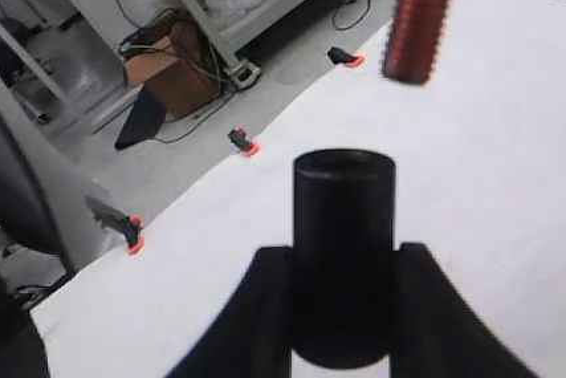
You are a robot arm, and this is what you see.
What depth would a depth sensor at the camera report for the black sleeve?
[A] 0.174 m [B] 0.107 m
Answer: B
What length does the black sleeve have?
[A] 0.164 m [B] 0.078 m [C] 0.037 m
Answer: C
Tell me the width of the black sleeve in the real world. (Unit: m)
Answer: 0.017 m
